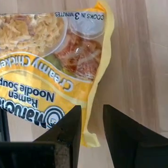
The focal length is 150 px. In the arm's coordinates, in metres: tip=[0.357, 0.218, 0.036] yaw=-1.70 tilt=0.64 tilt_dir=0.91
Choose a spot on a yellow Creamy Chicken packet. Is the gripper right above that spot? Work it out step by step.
Yellow Creamy Chicken packet: at (45, 65)
Where the gripper would land: (94, 109)
Gap right in the image ≈ -0.043 m
Gap up in the image ≈ 0.035 m
Image right, in the arm's axes = (cos(yaw), sin(yaw)) = (cos(-1.70), sin(-1.70)) = (-0.129, -0.992)
Image up, in the arm's axes = (-sin(yaw), cos(yaw)) = (0.992, -0.129)
Move = gap right · image right + gap up · image up = -0.043 · (-0.129, -0.992) + 0.035 · (0.992, -0.129) = (0.040, 0.038) m
New position = tip + move = (0.357, 0.218) + (0.040, 0.038) = (0.397, 0.256) m
Length of the move = √(0.040² + 0.038²) = 0.055 m
Lined up (within 0.02 m)? 0.055 ≥ 0.02, so no
